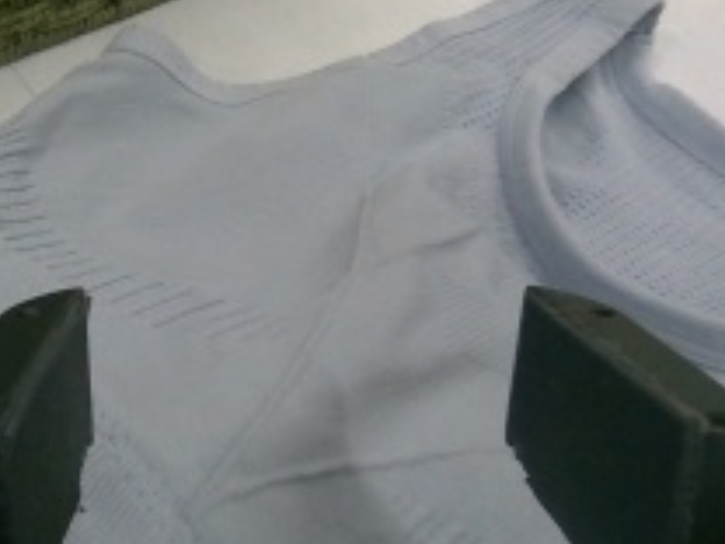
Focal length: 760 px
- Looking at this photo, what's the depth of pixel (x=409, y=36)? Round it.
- 30 cm.
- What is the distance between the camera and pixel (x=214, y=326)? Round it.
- 22 cm.
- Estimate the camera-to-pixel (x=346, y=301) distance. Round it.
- 22 cm.
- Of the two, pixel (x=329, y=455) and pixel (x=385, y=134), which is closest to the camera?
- Pixel (x=329, y=455).
